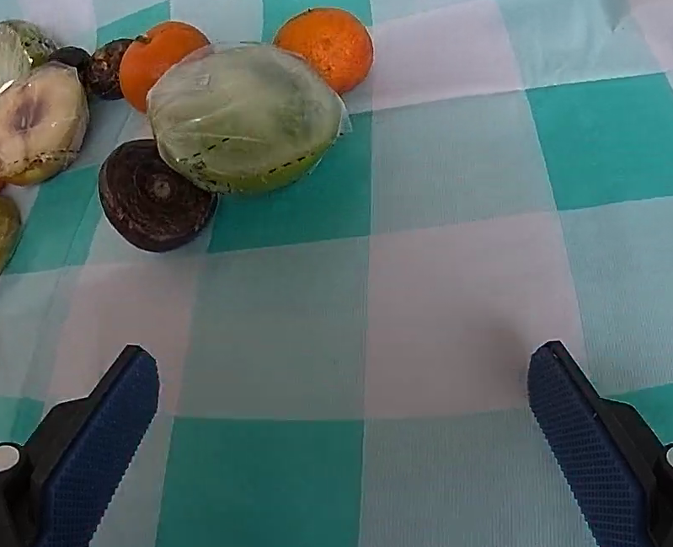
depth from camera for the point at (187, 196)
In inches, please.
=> 6.5 in.
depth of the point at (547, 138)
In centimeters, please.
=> 15.6 cm.
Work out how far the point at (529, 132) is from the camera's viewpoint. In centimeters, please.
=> 15.9 cm.
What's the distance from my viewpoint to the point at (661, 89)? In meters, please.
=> 0.150 m.
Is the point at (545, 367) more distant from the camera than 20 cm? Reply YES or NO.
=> NO.
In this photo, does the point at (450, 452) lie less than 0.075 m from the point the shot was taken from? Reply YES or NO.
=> NO.
